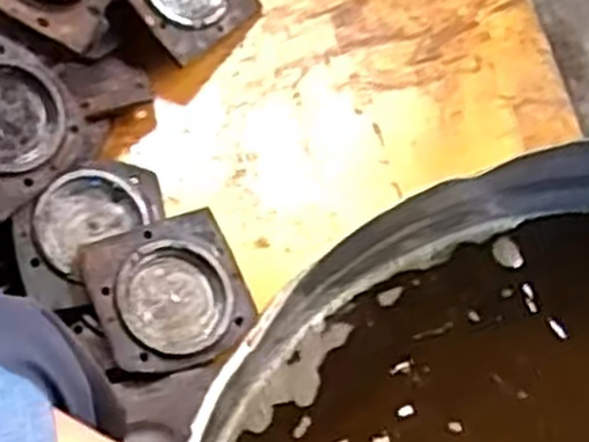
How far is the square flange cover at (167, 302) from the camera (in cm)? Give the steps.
Opposite edges: (145, 226), (203, 365)
Real size ≈ 14.2 cm
Apparent size = √((203 - 145)² + (365 - 226)²) = 151 px
Focal length ≈ 910 px
Depth = focal length · real size / apparent size = 910 · 14.2 / 151 = 85.6 cm
